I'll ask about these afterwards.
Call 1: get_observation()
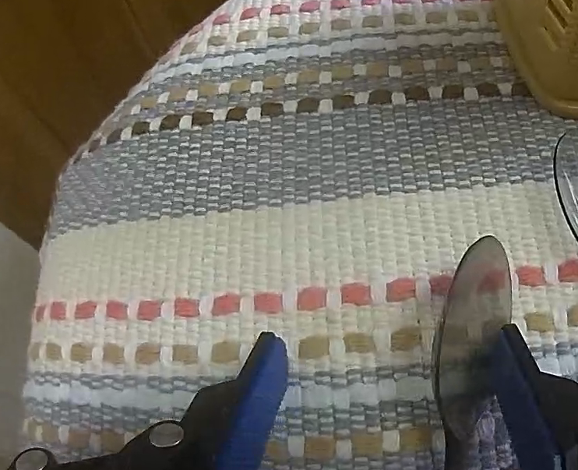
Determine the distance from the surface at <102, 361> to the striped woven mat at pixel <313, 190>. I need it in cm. 7.9
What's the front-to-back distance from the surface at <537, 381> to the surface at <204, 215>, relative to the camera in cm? 5.7
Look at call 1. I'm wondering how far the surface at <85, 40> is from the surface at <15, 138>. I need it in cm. 12.9
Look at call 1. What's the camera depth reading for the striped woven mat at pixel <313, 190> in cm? 13.4
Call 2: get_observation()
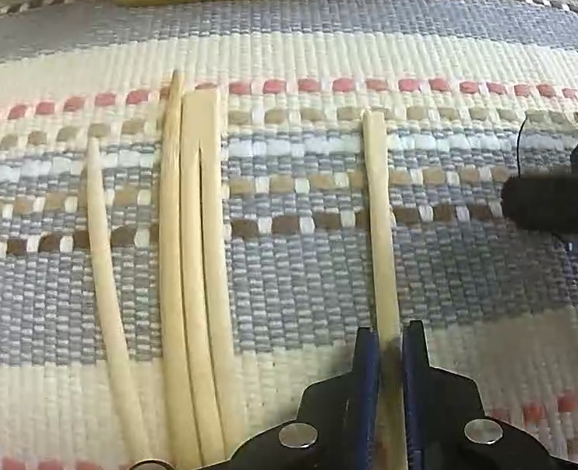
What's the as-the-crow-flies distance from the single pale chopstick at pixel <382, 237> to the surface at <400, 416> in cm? 5.4
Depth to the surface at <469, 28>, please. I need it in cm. 19.4
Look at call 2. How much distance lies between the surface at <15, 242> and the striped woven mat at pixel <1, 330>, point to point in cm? 2.9
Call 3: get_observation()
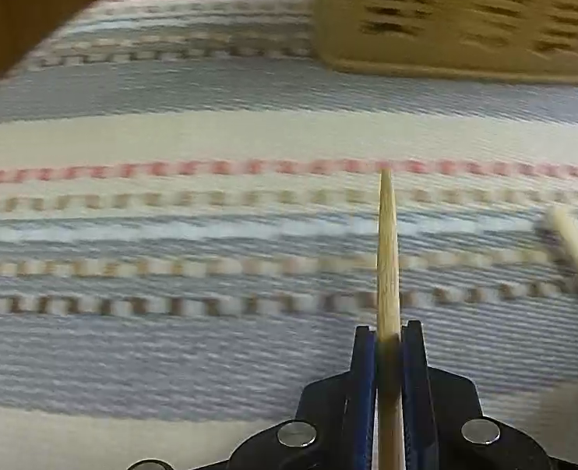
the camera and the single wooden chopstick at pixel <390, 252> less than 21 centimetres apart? Yes.
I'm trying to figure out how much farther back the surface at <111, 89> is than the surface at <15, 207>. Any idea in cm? 3.1
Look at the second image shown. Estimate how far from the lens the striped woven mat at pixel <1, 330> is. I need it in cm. 12.8
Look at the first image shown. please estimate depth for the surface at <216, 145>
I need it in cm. 14.9
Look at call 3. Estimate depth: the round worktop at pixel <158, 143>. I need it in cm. 19.6
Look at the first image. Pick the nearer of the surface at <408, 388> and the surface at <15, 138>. surface at <408, 388>
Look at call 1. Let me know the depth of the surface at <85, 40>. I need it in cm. 28.6
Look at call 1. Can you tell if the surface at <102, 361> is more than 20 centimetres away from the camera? No.
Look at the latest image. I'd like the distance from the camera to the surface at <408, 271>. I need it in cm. 17.0
